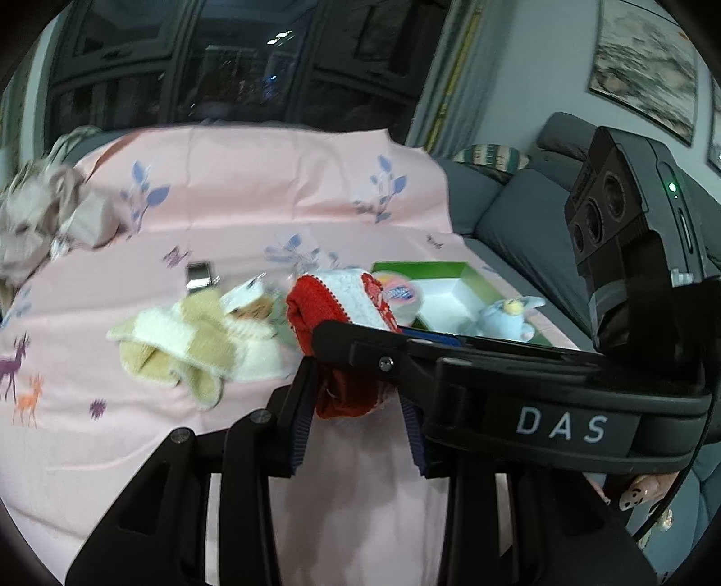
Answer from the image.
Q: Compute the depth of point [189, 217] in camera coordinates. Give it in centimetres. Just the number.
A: 49.9
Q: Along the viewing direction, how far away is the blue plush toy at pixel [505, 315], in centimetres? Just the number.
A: 32.0
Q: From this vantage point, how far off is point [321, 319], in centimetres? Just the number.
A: 11.9
